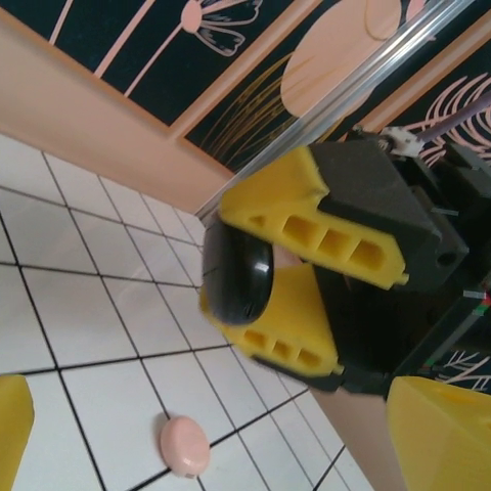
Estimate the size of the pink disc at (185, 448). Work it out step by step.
Physical size ~ 4.7 cm
Edges: (163, 426), (204, 467)
Size in pixels = sqrt((204 - 163)**2 + (467 - 426)**2) = 58 px
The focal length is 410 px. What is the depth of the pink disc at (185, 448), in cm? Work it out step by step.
Depth = focal length * physical size / size in pixels = 410 * 4.7 / 58 = 33.2 cm
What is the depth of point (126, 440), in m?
0.312
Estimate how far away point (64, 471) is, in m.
0.258
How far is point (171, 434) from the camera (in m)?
0.333
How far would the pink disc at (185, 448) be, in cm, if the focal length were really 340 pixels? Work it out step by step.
Depth = focal length * physical size / size in pixels = 340 * 4.7 / 58 = 27.6 cm
